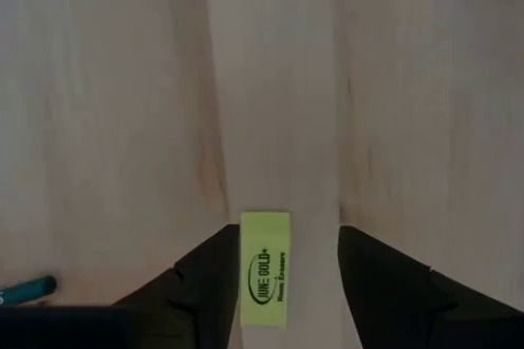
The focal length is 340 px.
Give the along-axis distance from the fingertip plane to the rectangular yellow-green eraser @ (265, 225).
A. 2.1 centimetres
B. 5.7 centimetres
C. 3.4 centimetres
C
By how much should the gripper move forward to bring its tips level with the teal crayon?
2.2 centimetres
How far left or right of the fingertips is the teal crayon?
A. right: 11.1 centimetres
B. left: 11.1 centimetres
B
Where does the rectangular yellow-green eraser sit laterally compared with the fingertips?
left: 1.0 centimetres
